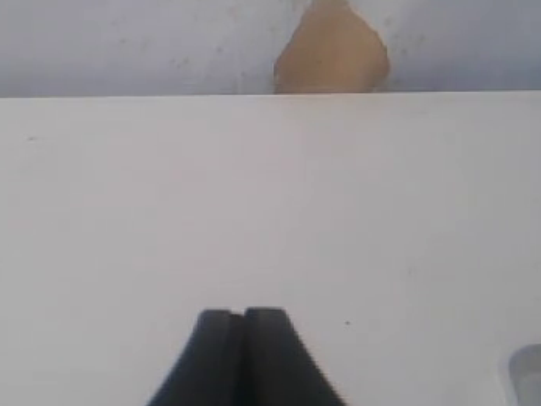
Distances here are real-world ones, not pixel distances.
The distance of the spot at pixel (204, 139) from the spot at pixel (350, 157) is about 0.127 metres.
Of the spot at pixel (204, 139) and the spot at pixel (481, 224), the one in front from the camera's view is the spot at pixel (481, 224).
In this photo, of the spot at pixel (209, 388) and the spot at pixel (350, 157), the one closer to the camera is the spot at pixel (209, 388).
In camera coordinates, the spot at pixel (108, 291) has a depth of 0.464 metres.
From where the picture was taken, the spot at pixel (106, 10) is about 0.721 metres away.
